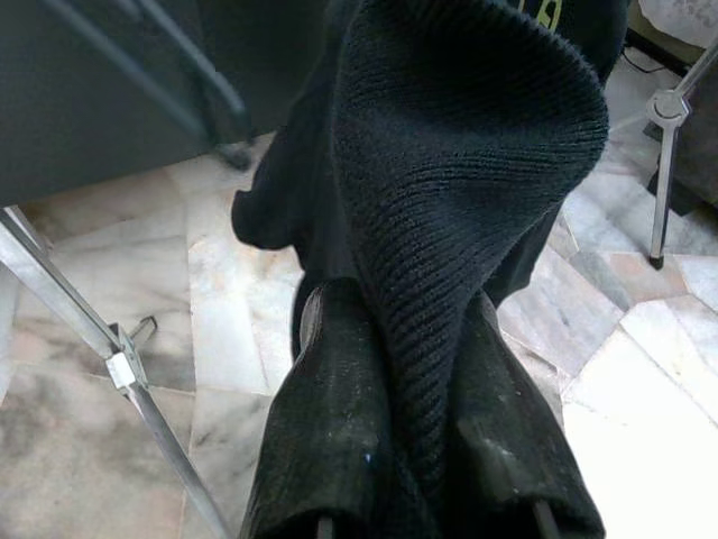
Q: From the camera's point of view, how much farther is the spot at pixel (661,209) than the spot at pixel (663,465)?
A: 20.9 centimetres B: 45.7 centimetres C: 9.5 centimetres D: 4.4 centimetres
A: A
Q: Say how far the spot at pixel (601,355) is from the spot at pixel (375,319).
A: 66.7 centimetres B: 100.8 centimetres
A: B
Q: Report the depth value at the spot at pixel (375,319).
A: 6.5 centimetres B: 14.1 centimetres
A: A
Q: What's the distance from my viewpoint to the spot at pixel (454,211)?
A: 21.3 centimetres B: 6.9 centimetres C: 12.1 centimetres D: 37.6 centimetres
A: B
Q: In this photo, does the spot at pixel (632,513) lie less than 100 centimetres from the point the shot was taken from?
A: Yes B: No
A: A
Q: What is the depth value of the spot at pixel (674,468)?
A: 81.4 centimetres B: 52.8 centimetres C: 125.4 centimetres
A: A
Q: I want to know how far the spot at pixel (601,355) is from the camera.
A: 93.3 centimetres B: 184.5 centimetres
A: A
